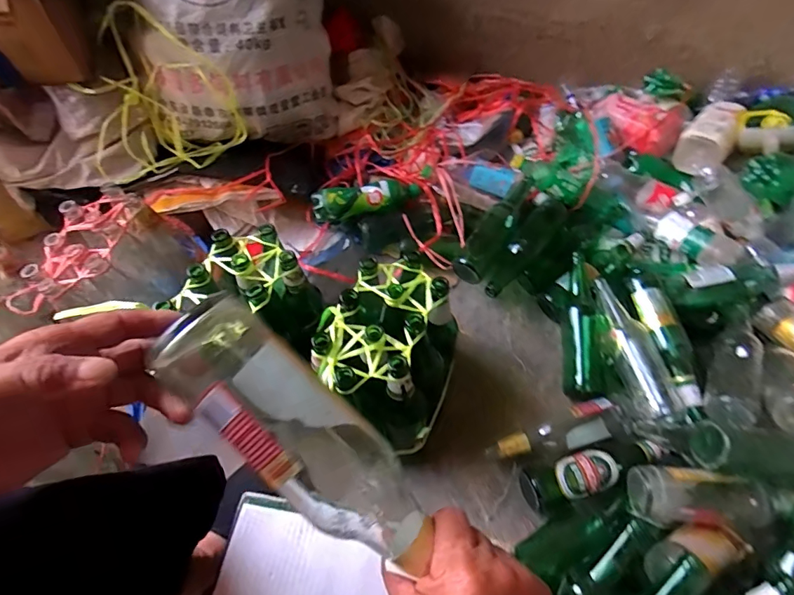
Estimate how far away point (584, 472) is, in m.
0.68
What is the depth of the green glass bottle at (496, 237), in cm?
91.5
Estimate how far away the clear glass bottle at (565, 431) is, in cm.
75.6
